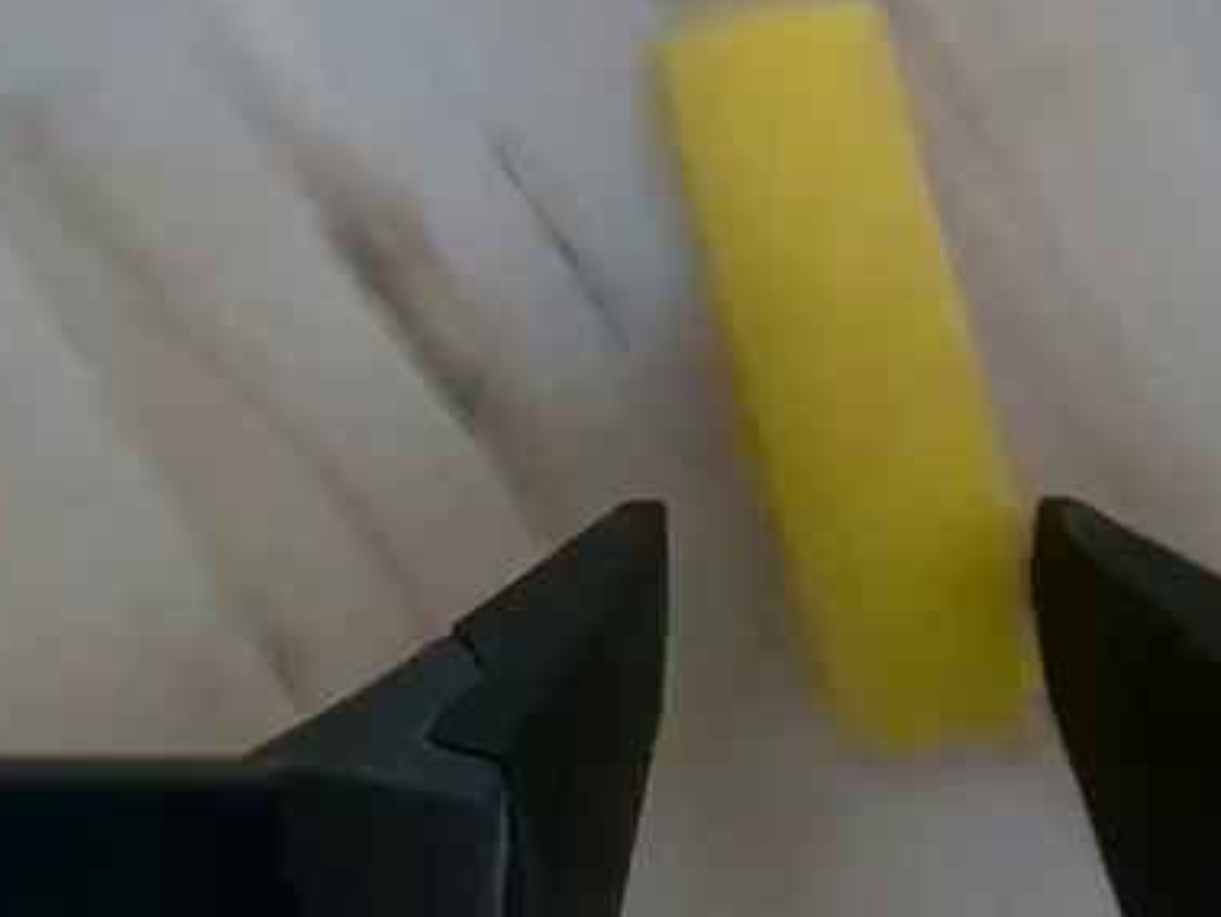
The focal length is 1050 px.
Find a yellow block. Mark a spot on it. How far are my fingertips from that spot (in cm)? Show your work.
Where the fingertips would meet: pixel (848, 547), depth ≈ 10.9 cm
Yellow block: pixel (886, 476), depth ≈ 11.0 cm
Ahead = object depth − fingertip depth = 11.0 − 10.9 = 0.1 cm
Right of the fingertips ≈ 0.4 cm
Down from the fingertips ≈ -0.7 cm
Total distance = √(ahead² + right² + down²) = √(0.1² + 0.4² + (-0.7)²) = 0.8 cm
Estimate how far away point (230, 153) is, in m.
0.127
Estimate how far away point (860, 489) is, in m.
0.110
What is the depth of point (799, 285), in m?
0.111
